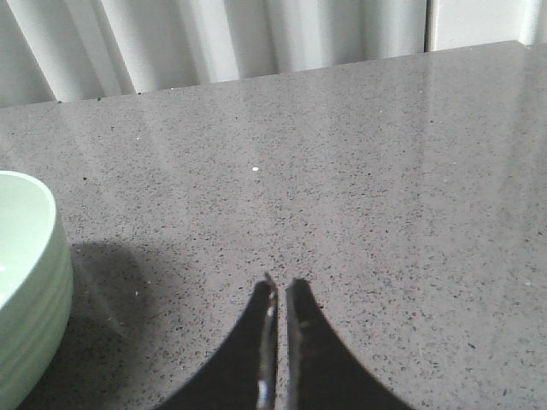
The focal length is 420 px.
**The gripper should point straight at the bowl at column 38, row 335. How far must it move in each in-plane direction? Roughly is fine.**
12 cm left, 7 cm down.

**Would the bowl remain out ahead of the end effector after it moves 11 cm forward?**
No.

